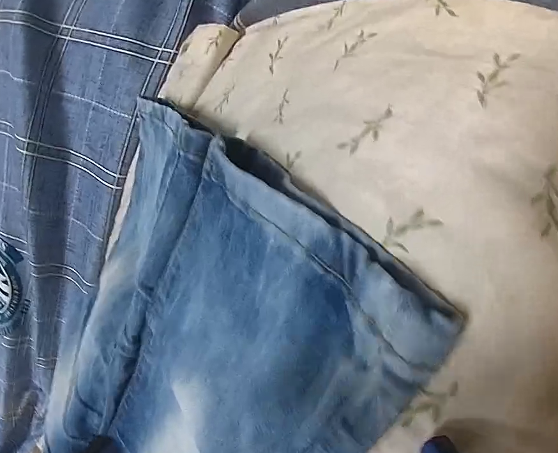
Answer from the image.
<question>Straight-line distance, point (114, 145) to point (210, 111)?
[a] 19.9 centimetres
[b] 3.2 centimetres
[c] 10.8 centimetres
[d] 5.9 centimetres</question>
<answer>a</answer>
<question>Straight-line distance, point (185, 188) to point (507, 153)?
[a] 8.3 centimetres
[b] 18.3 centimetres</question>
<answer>b</answer>
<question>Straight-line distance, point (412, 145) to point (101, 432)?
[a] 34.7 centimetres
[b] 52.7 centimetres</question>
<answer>a</answer>
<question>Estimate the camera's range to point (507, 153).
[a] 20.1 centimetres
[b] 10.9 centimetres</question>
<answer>b</answer>
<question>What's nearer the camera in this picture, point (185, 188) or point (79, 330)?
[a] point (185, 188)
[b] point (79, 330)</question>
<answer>a</answer>
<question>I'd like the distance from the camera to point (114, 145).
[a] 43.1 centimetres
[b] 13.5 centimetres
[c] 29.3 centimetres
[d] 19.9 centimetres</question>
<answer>a</answer>
